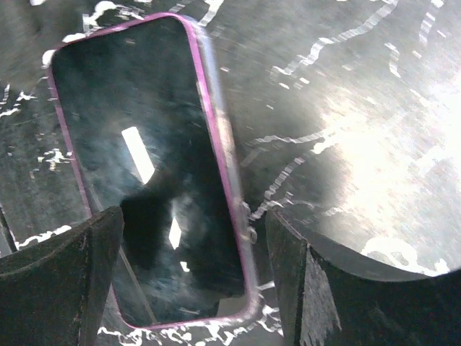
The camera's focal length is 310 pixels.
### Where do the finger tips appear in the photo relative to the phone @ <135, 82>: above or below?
Below.

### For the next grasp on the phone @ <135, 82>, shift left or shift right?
Left.

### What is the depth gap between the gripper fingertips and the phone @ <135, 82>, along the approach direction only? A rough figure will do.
4 cm.

